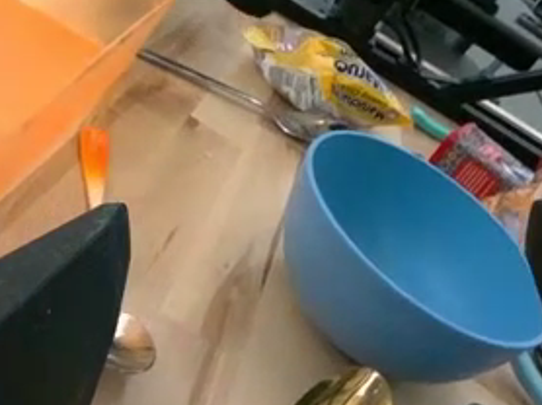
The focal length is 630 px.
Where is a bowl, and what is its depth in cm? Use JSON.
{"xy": [453, 293], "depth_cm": 37.3}
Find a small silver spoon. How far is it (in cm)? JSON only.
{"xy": [297, 123], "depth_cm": 51.0}
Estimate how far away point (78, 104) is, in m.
0.327
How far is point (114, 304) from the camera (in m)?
0.098
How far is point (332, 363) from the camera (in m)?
0.317
